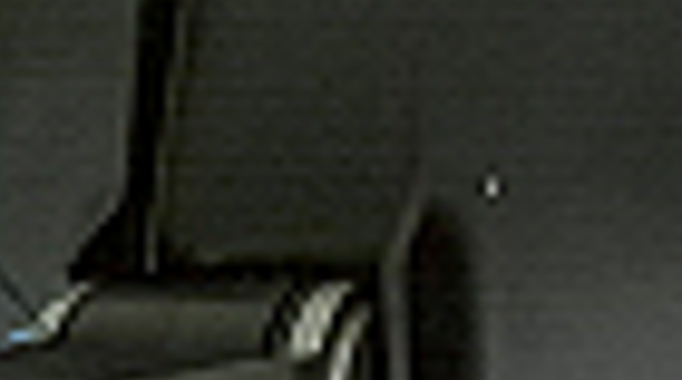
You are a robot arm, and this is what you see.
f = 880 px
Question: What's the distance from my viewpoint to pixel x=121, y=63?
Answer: Approximately 57.6 cm

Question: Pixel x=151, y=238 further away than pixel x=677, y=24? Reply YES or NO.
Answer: YES

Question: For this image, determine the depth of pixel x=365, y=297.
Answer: Approximately 41.5 cm

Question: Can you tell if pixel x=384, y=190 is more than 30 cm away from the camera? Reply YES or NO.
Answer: YES

